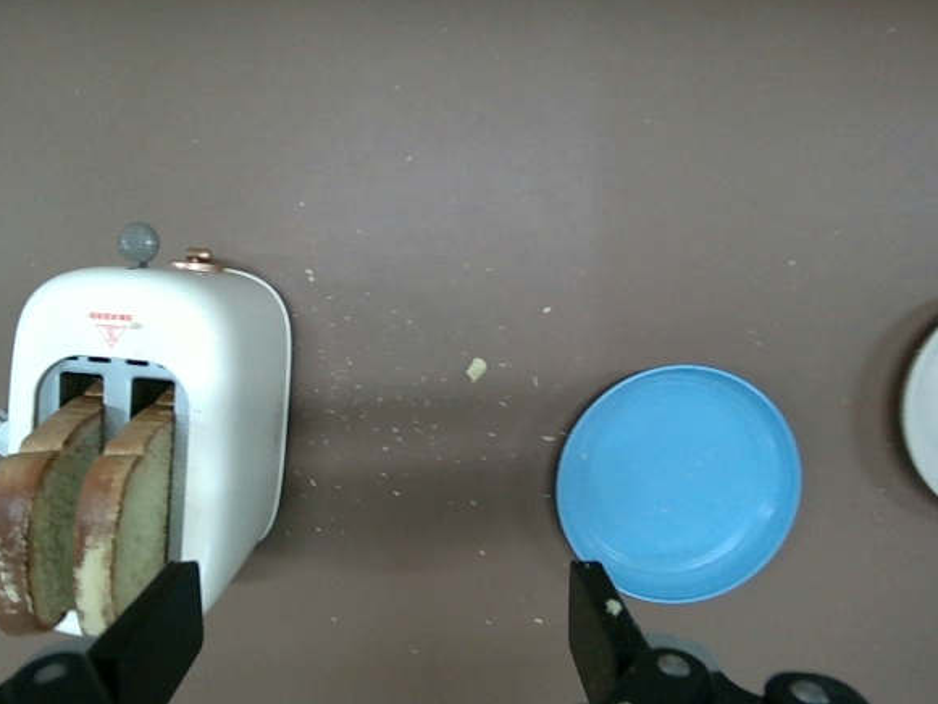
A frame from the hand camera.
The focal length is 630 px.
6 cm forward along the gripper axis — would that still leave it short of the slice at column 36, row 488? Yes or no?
yes
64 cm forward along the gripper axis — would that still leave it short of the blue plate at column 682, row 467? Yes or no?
no
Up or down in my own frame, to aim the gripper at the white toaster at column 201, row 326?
Move the gripper up.
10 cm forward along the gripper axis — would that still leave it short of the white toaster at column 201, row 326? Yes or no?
yes
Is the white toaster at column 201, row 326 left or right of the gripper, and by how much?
0.118 m to the left, more or less.
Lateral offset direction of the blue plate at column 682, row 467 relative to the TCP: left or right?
The blue plate at column 682, row 467? right.
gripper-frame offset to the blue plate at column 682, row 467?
The gripper should go 0.223 m to the right, 0.077 m down and 0.351 m forward.
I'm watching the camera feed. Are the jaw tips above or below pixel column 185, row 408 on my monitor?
In the camera image, the jaw tips are below pixel column 185, row 408.
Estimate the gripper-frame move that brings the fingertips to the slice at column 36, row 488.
The TCP reaches the slice at column 36, row 488 after a tool-frame translation of 0.177 m to the left, 0.021 m down and 0.131 m forward.
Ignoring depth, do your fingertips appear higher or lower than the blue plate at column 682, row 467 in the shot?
In the shot, the fingertips appear lower than the blue plate at column 682, row 467.
